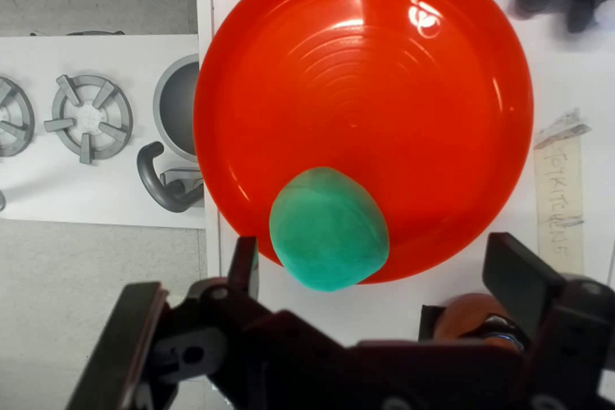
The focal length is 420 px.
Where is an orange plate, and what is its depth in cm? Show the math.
Position in the image: (373, 89)
Endpoints: (195, 141), (529, 141)
Size in the image = 529 − 195 = 334 px
Real size ≈ 18.1 cm
Depth = focal length × real size / size in the image = 420 × 18.1 / 334 = 22.8 cm
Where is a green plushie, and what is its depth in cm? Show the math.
Position in the image: (329, 240)
Endpoints: (294, 178), (358, 281)
Size in the image = √((358 − 294)² + (281 − 178)²) = 121 px
Real size ≈ 6.2 cm
Depth = focal length × real size / size in the image = 420 × 6.2 / 121 = 21.5 cm
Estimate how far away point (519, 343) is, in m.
0.234
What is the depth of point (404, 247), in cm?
24.3
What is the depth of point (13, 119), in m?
0.663
